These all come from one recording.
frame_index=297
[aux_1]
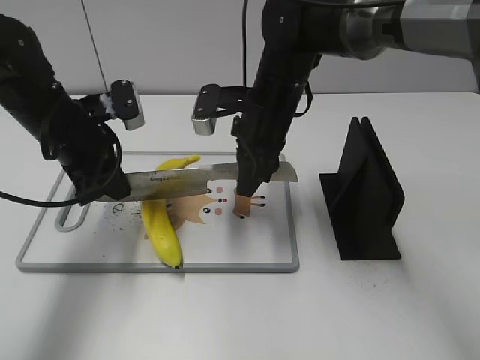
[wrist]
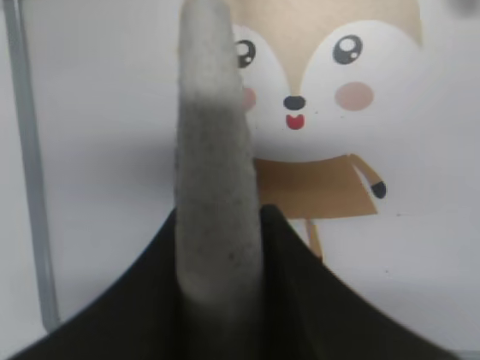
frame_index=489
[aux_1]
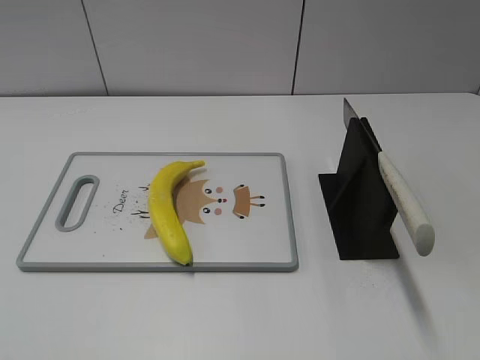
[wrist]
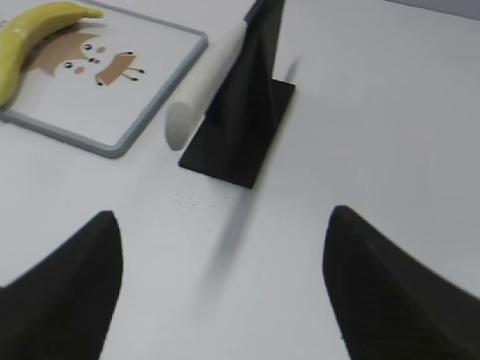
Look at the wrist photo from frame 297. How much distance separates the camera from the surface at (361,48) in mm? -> 151 mm
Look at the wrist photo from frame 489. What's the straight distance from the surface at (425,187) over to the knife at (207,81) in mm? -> 259 mm
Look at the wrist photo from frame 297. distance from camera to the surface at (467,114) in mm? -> 154 mm
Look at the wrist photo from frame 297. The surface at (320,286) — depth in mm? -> 82 mm
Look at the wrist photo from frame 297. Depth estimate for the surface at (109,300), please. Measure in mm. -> 77 mm
